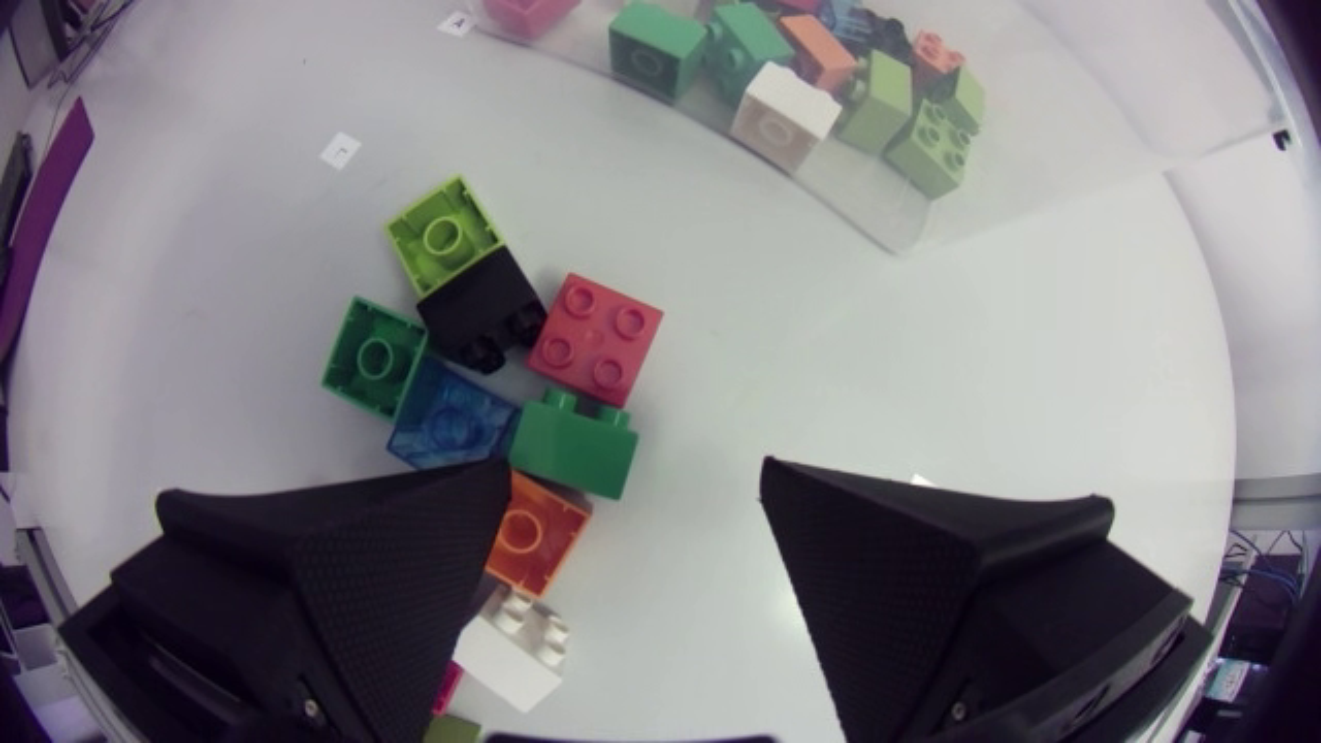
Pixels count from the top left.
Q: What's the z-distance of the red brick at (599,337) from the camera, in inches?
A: Close to 5 in.
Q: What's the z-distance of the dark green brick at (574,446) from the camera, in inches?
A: Close to 5 in.
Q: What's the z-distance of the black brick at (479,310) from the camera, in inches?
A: Close to 5 in.
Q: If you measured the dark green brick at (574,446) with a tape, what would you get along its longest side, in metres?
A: 0.03 m.
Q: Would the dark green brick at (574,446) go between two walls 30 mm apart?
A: Yep
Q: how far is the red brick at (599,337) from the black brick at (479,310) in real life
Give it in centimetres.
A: Close to 4 cm.
